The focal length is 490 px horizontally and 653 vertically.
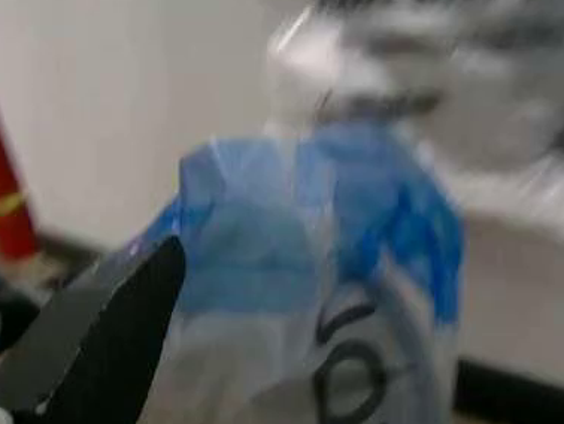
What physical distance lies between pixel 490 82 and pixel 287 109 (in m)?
0.174

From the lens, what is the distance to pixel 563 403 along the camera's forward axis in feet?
1.306

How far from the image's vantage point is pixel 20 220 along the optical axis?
0.942 metres

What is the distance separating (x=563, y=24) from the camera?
0.263 meters

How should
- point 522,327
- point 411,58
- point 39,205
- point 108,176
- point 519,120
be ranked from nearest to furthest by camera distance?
point 519,120 < point 411,58 < point 522,327 < point 108,176 < point 39,205

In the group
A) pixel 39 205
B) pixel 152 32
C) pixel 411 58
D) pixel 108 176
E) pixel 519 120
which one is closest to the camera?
pixel 519 120

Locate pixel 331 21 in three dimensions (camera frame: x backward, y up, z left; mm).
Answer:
(-379, 110, -40)

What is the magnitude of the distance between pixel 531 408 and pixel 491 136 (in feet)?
0.733

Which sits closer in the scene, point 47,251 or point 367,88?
point 367,88

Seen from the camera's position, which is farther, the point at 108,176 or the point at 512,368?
the point at 108,176

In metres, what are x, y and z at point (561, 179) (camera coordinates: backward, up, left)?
(-0.279, 0.015, -0.171)

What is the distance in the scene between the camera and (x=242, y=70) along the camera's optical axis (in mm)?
498

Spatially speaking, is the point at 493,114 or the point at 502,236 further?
the point at 502,236

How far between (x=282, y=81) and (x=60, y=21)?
379mm

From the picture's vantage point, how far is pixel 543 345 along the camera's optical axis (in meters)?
0.395

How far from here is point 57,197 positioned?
839 millimetres

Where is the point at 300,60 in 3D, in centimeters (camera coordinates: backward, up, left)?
(-40.3, 9.3, -1.6)

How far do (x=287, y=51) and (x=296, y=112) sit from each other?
0.125ft

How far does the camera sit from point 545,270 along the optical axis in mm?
373

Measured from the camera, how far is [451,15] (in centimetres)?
31.3

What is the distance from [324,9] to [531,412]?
32.6 cm

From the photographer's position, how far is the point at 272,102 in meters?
0.427

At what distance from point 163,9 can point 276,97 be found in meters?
0.184
